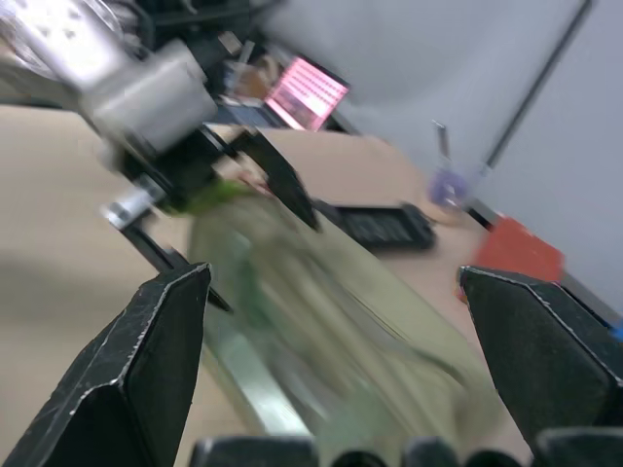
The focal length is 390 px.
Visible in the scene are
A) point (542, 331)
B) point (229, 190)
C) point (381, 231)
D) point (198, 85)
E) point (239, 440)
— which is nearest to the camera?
point (239, 440)

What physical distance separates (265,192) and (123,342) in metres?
0.20

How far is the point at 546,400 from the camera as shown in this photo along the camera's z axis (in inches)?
2.73

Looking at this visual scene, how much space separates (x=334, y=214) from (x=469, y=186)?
0.28 metres

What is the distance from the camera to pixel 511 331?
81 millimetres

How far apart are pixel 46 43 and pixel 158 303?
0.19 meters

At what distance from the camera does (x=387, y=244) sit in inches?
21.88

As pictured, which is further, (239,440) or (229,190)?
(229,190)

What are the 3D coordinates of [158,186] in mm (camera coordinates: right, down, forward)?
(-85, -27, 218)

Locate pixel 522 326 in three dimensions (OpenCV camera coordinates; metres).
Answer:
(0.044, 0.019, 0.078)

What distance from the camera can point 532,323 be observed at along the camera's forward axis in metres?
0.07

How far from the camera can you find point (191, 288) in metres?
0.09

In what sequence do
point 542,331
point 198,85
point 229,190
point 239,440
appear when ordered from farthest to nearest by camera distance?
point 229,190 > point 198,85 > point 542,331 > point 239,440

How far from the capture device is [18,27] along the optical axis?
0.19 m

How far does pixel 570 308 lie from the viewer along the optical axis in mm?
71

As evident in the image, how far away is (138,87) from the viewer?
17.4cm

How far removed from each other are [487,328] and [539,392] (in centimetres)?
2.1

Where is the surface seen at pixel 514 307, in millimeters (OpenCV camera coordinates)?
(44, 16, 80)

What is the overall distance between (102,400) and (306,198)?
0.660ft

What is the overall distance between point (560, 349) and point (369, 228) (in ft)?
1.63

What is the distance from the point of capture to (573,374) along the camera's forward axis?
0.06m

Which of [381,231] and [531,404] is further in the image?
[381,231]

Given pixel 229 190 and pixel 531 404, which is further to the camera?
pixel 229 190
